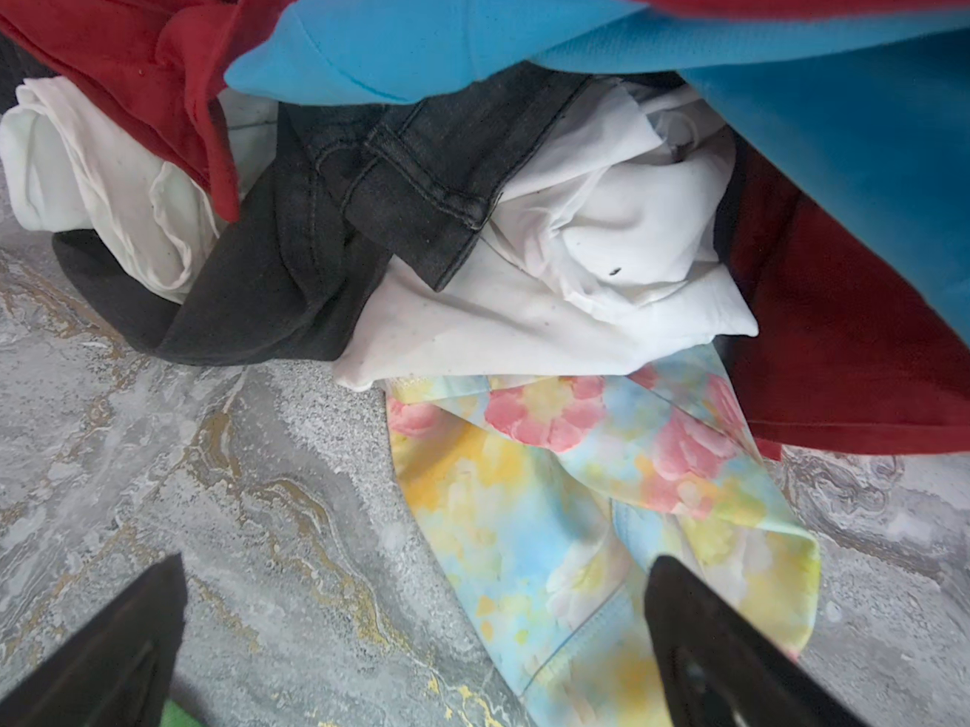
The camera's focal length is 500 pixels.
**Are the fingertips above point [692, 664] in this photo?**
Yes

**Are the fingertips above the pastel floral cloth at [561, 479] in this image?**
No

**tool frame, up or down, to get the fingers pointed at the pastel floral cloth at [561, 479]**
Down

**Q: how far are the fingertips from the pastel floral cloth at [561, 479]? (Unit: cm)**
About 15 centimetres

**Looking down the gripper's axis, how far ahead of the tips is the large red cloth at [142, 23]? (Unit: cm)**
About 19 centimetres

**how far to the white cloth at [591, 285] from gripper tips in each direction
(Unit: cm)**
7 centimetres right, 1 centimetre up, 11 centimetres forward

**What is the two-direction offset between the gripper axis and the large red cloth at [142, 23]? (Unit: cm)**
12 centimetres left, 9 centimetres up

